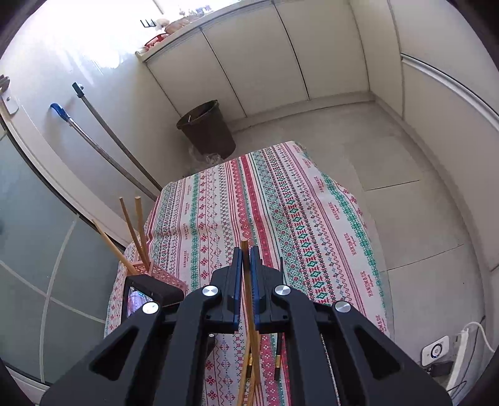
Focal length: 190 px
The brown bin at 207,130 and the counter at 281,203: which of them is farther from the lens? brown bin
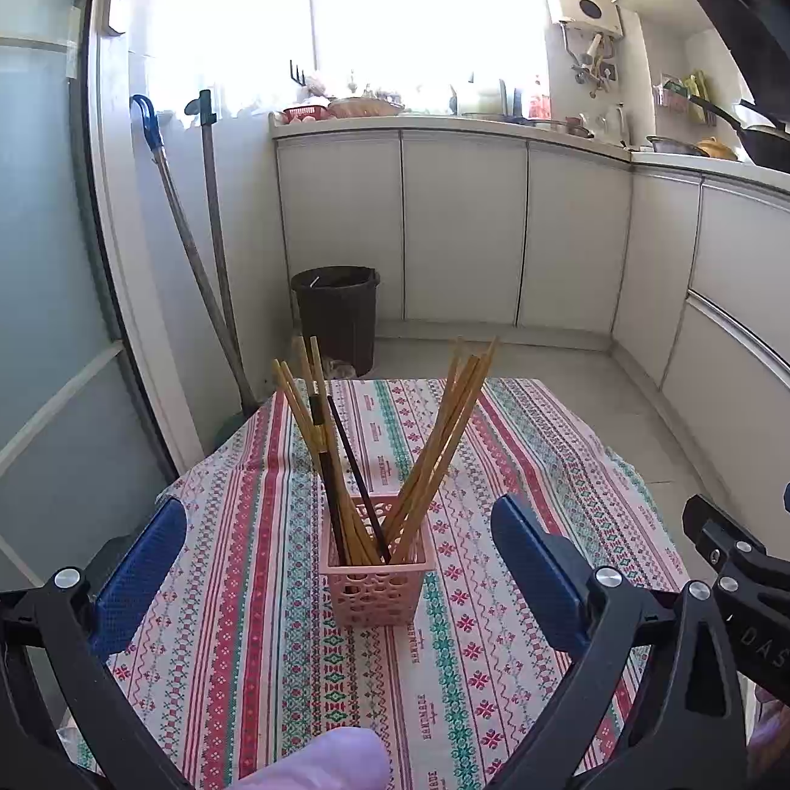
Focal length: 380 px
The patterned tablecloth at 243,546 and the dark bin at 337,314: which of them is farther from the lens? dark bin
